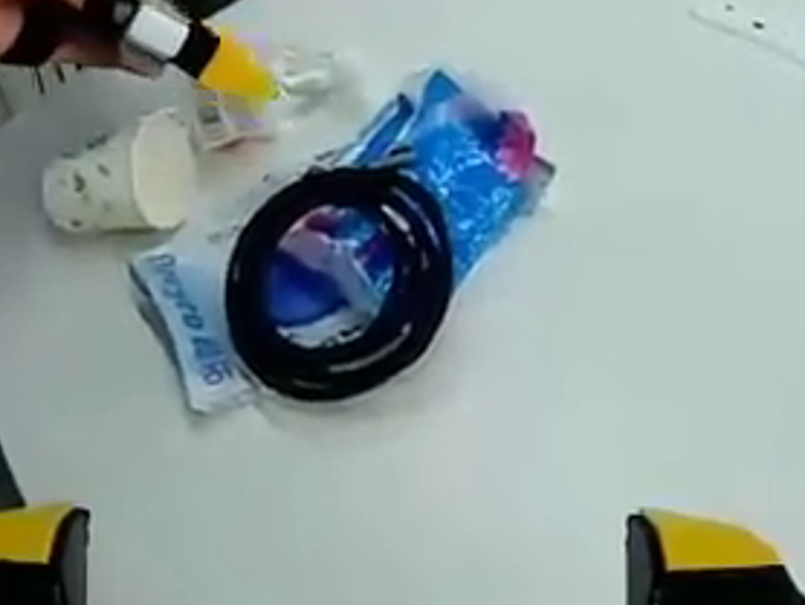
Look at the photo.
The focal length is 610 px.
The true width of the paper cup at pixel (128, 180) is 59 mm.
